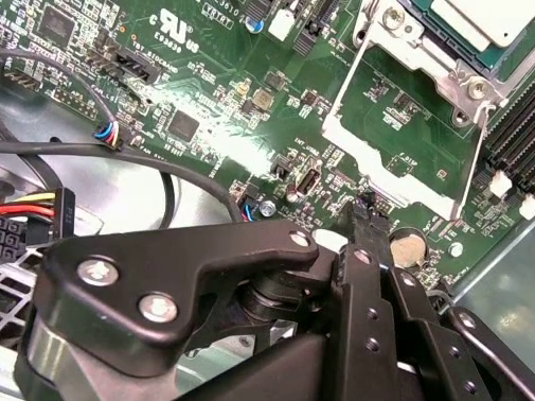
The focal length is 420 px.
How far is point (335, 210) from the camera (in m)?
0.211
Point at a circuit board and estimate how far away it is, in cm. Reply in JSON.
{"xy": [235, 105], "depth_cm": 18.3}
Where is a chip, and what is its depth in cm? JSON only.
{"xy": [183, 126], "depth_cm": 18.6}
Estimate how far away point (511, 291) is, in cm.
20.3
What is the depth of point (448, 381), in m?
0.084
